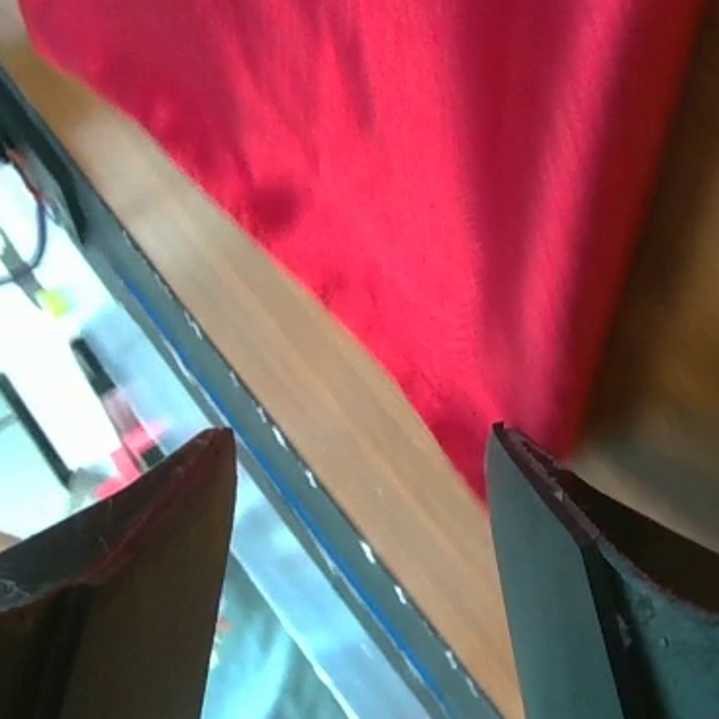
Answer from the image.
Q1. How long is a straight line from the fingertips to the cloth near 414,67? (in millimeters)
A1. Looks like 69 millimeters.

